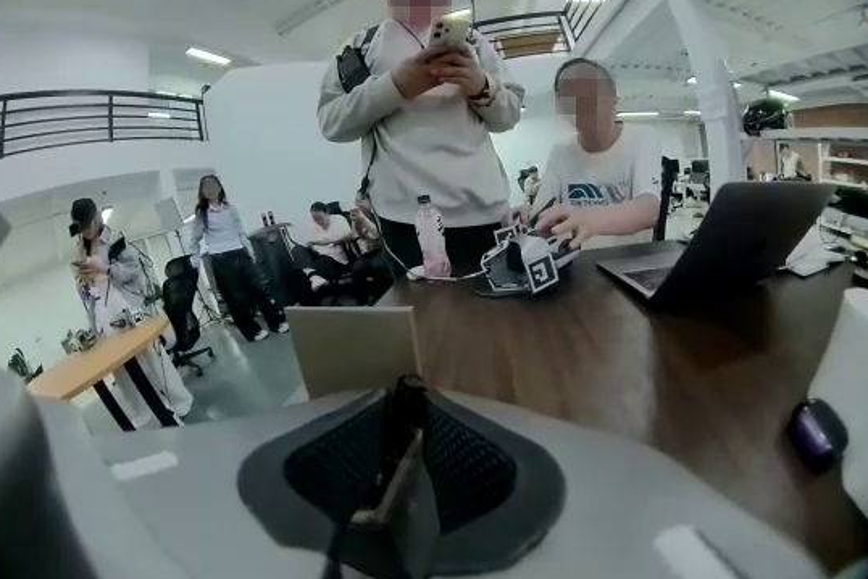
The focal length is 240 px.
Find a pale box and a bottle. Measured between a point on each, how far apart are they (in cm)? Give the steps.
Pale box: at (349, 347), depth: about 12.0 cm
Bottle: at (431, 236), depth: about 56.8 cm
Offset across the image: about 14.0 cm
Depth offset = 56.8 - 12.0 = 44.8 cm
Distance = sqrt(offset across the image^2 + depth offset^2) = sqrt(14.0^2 + 44.8^2) = 46.9 cm
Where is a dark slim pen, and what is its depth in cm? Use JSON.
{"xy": [404, 415], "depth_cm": 10.5}
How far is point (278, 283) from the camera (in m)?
2.561
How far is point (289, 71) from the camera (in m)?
2.397
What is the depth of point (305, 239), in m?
2.853
